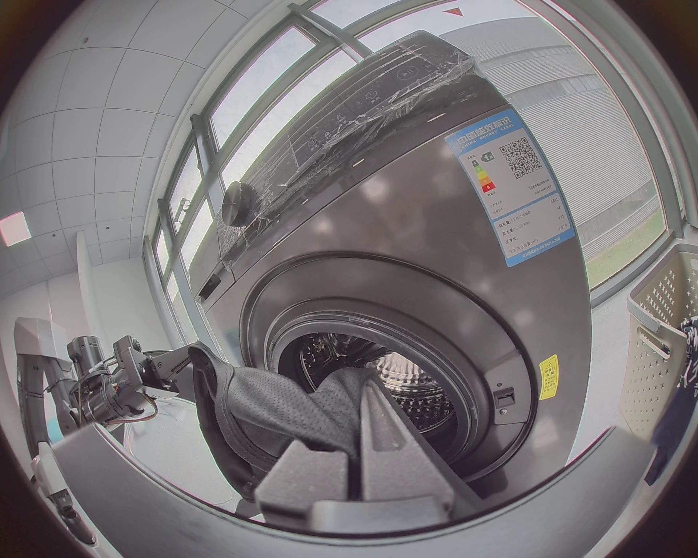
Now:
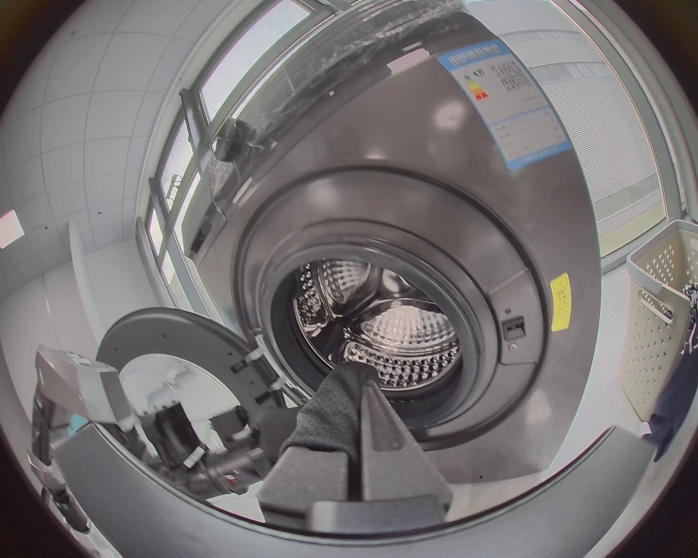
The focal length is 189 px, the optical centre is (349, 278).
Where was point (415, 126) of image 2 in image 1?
[418, 220]
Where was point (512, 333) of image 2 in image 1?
[503, 401]
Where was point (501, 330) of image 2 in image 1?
[493, 399]
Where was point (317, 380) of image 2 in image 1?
hidden
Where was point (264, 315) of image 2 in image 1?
[272, 368]
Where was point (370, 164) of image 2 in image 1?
[373, 255]
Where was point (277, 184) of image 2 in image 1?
[283, 259]
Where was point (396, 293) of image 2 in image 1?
hidden
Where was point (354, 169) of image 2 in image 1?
[358, 257]
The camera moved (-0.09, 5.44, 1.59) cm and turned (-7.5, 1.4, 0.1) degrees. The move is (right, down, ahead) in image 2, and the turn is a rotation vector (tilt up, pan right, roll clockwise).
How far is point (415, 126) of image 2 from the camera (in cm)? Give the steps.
Match in image 1: (418, 220)
Lens distortion: too large to triangulate
Depth by eye ≈ 11.6 cm
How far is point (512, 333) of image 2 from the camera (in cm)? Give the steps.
Match in image 1: (503, 401)
Lens distortion: too large to triangulate
Depth by eye ≈ 14.2 cm
